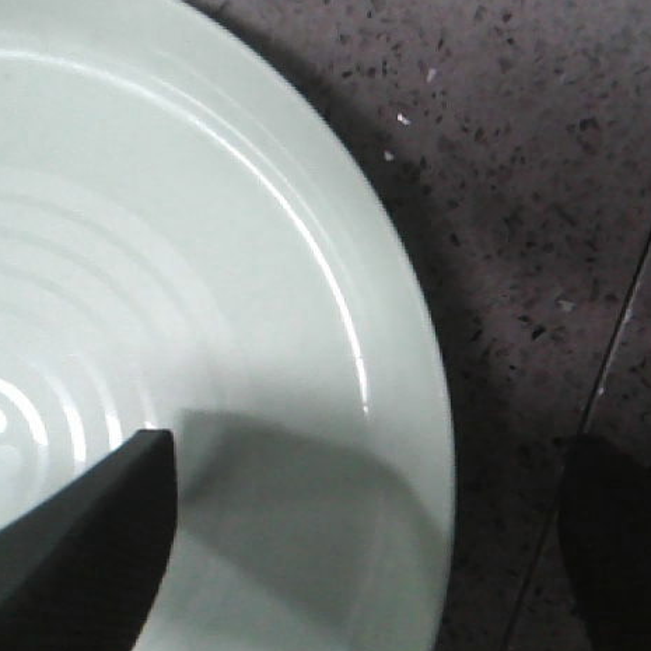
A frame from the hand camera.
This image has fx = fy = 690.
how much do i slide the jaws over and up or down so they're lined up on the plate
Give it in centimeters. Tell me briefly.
Approximately 4.5 cm left and 3.0 cm up.

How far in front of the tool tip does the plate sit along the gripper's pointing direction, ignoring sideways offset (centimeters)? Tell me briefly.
Around 3.9 cm to go.

